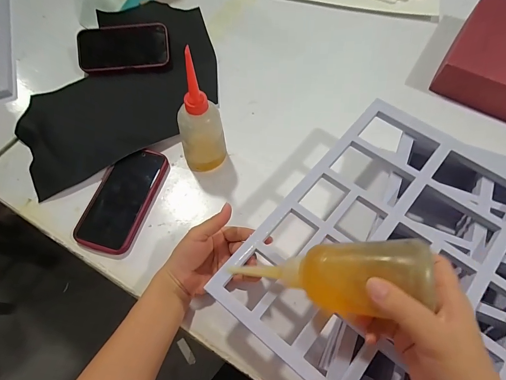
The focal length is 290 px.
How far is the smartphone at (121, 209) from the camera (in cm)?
43.0
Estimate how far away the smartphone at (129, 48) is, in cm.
52.6
